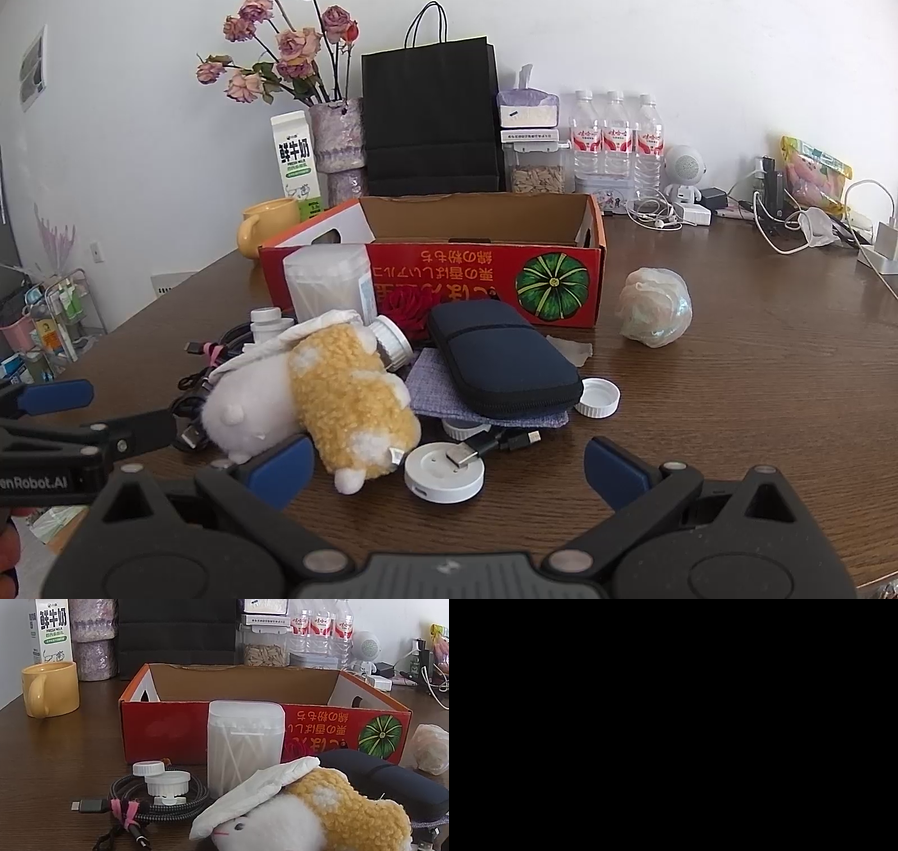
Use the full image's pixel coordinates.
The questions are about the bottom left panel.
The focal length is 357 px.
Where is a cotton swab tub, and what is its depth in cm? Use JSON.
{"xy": [244, 749], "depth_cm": 29.4}
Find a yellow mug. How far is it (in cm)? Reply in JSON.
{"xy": [50, 689], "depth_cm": 51.6}
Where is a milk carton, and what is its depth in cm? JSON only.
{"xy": [49, 623], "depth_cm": 64.1}
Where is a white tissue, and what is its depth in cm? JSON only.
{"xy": [256, 794], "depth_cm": 23.2}
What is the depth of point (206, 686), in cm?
56.7
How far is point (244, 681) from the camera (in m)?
0.56
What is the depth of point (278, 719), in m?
0.29
